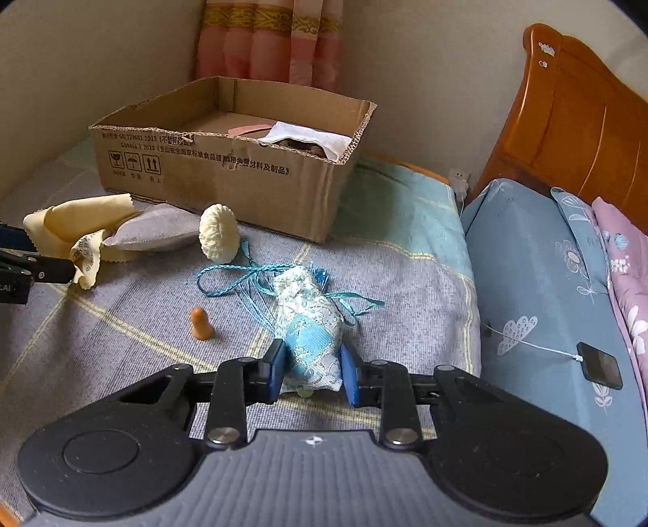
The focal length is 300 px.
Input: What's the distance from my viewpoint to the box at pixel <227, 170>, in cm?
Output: Approximately 21.4 centimeters.
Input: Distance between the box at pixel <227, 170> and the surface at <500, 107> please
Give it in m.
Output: Approximately 1.067 meters.
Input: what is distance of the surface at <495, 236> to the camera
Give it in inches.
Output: Approximately 29.0 inches.
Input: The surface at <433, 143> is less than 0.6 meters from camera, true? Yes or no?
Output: No.
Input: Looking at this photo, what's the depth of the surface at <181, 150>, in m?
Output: Approximately 0.207 meters.
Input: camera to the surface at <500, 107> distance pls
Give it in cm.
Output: Approximately 79.3 centimeters.
